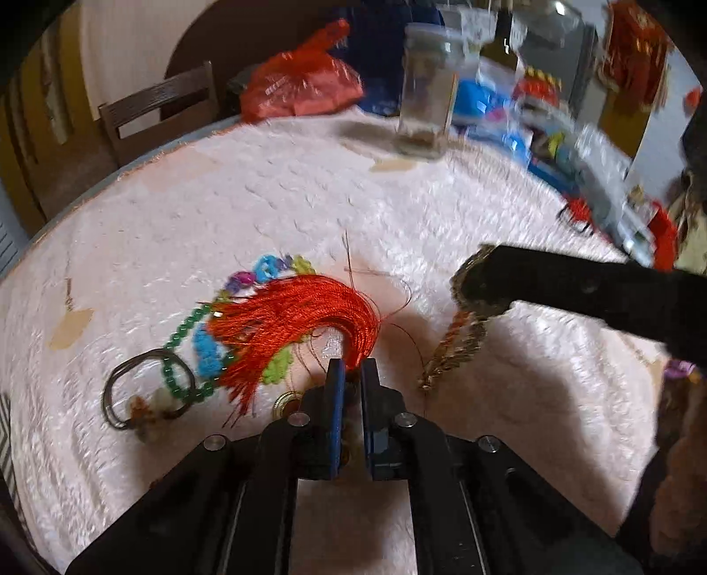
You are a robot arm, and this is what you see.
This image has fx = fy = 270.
Can you tell me which is farther away, the spot at (x=174, y=110) or the spot at (x=309, y=123)?

In terms of distance to the camera, between the spot at (x=174, y=110) and the spot at (x=309, y=123) the larger belongs to the spot at (x=174, y=110).

The spot at (x=488, y=251) vs the spot at (x=458, y=132): is the first one nearer the camera?

yes

Say whether the spot at (x=303, y=454) is located less than 20 centimeters from the camera that shot this.

yes

